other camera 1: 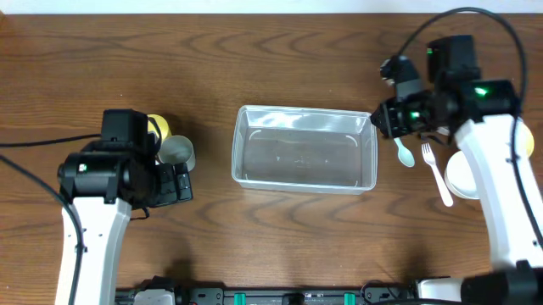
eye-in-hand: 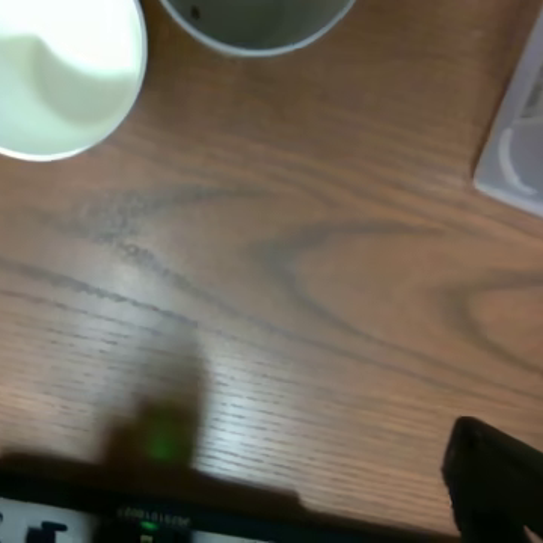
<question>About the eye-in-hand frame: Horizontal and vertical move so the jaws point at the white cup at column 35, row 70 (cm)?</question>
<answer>7.9 centimetres to the left, then 5.6 centimetres up</answer>
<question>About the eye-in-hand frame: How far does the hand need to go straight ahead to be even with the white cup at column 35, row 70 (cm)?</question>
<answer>about 18.4 centimetres</answer>
